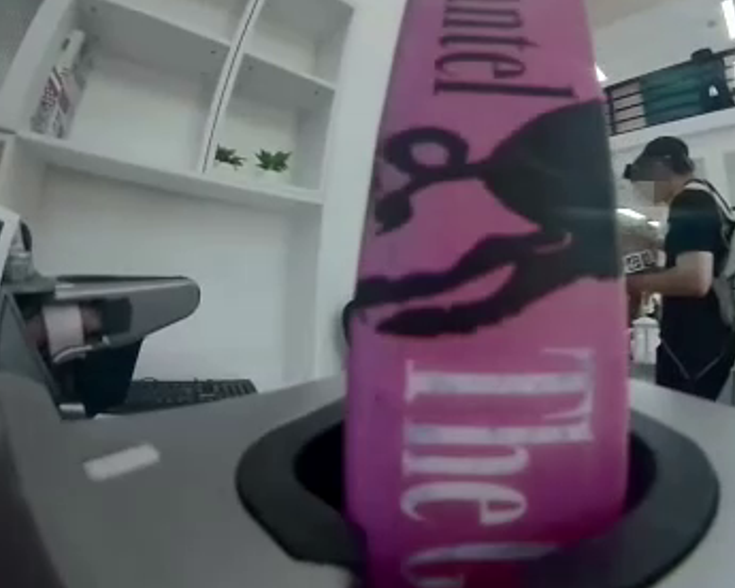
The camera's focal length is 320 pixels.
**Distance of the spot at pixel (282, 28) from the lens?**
approximately 0.876 m

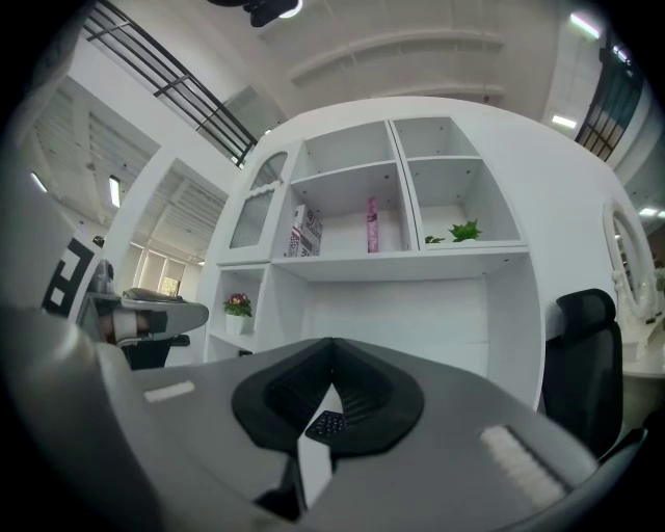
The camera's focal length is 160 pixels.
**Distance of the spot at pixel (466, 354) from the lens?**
approximately 0.381 m

